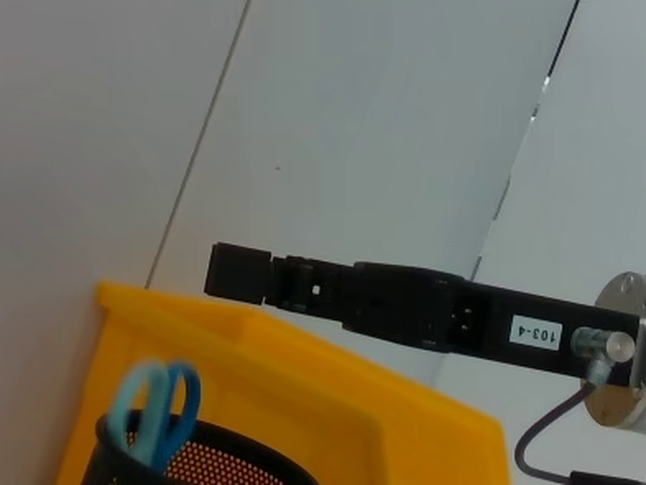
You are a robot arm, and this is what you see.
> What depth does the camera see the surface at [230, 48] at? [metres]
0.547 metres
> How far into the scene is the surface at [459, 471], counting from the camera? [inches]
21.6 inches
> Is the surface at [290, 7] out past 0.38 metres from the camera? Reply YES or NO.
YES
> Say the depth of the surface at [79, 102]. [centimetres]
47.5 centimetres
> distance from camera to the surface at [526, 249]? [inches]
34.7 inches
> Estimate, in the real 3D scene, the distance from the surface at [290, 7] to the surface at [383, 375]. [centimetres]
21.9 centimetres
